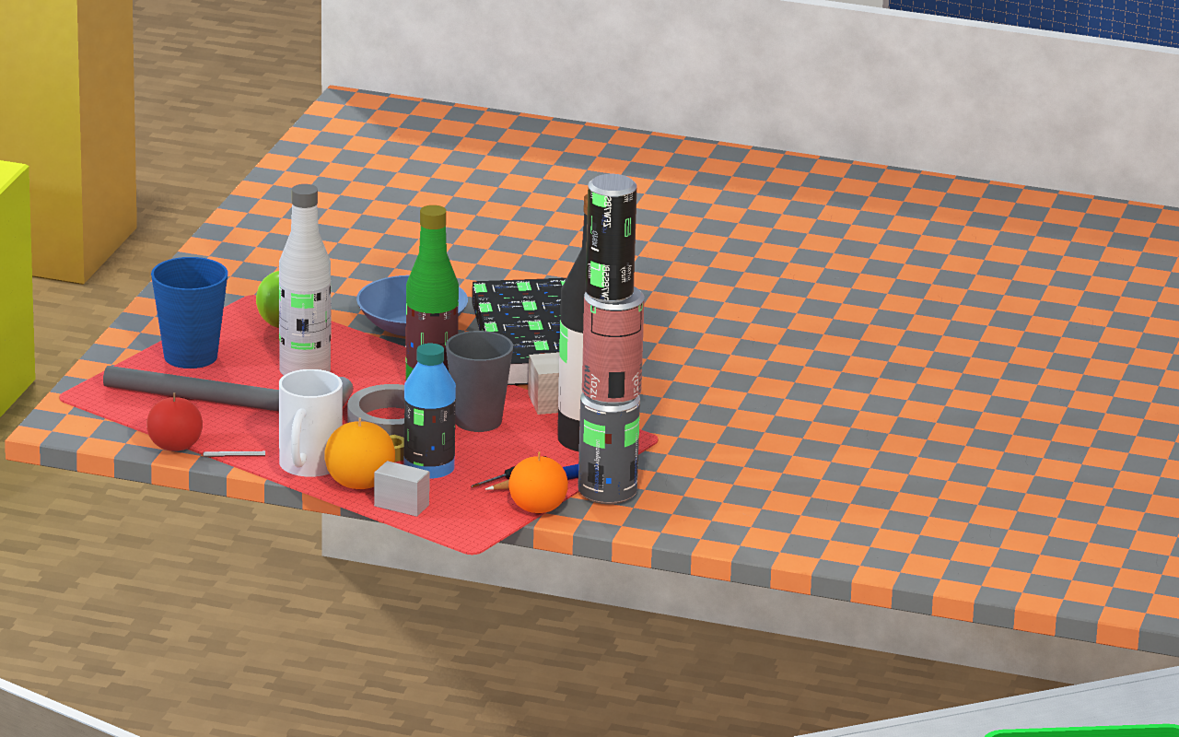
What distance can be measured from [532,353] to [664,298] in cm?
27.2

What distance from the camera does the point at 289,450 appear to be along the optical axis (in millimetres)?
5359

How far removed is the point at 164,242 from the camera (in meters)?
7.59

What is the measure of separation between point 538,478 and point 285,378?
0.32m

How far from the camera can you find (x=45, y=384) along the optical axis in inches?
281.13

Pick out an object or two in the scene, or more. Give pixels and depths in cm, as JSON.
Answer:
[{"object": "cup", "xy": [190, 309], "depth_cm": 555.3}, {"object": "can", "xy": [611, 238], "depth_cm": 518.3}]

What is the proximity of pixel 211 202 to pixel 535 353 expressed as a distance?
7.307 ft

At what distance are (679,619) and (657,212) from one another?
2.470ft

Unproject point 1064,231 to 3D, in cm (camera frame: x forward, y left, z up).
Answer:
(600.6, -59.5, 17.1)

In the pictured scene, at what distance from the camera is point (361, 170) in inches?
240.95

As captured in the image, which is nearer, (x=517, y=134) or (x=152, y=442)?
(x=152, y=442)

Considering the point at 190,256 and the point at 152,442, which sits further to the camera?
the point at 190,256

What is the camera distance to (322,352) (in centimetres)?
557.2

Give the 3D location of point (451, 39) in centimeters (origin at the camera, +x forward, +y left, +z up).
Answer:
(628.4, 18.1, 43.2)

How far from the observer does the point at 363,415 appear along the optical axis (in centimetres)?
544.9

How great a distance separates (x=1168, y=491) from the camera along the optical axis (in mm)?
5389

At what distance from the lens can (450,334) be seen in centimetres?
550.6
